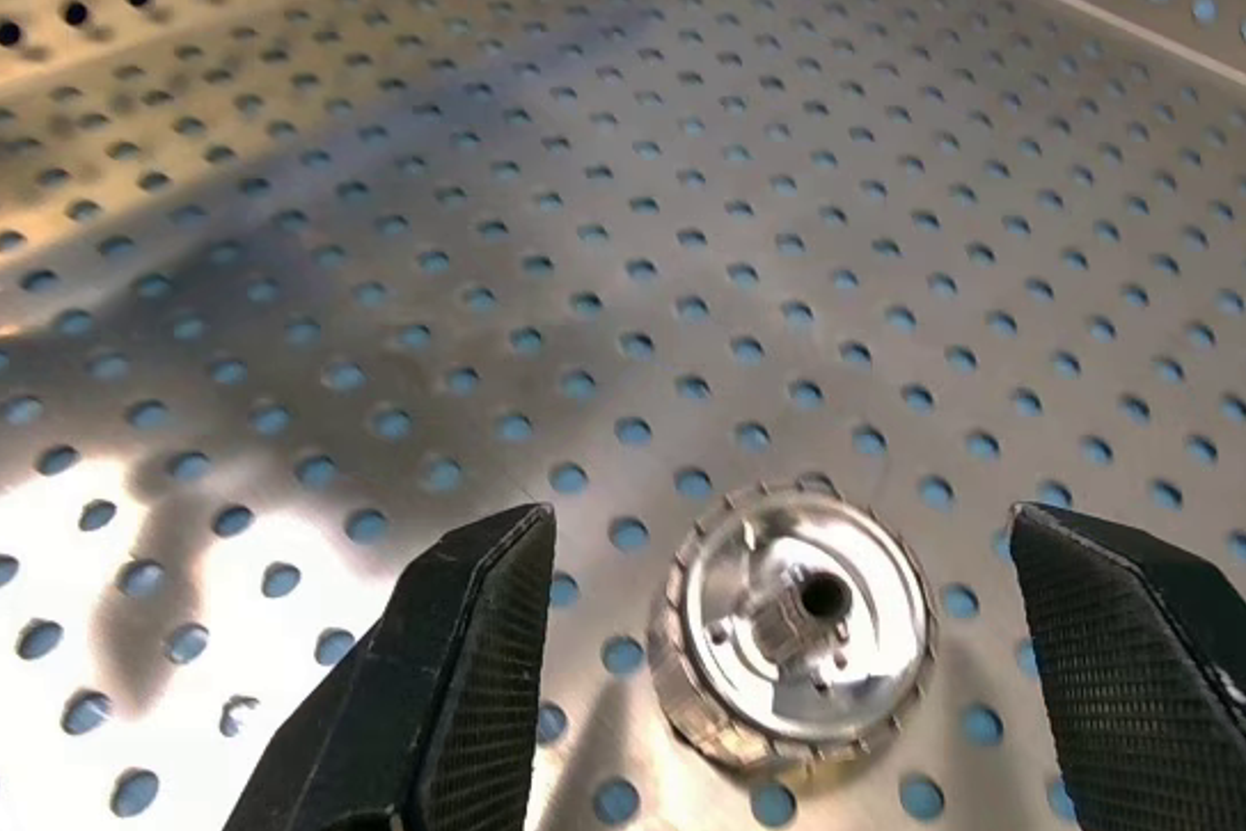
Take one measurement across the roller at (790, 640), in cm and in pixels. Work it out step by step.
Real size ≈ 3.5 cm
Opposite edges: (764, 489), (813, 766)
Size in pixels = √((813 − 764)² + (766 − 489)²) = 281 px
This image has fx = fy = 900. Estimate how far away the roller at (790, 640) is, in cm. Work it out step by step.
Distance = focal length × real size / size in pixels = 900 × 3.5 / 281 = 11.2 cm
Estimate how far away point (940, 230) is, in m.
0.199
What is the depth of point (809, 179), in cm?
20.8
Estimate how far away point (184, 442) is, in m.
0.153
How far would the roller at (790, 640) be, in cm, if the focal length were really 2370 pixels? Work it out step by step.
Distance = focal length × real size / size in pixels = 2370 × 3.5 / 281 = 29.5 cm
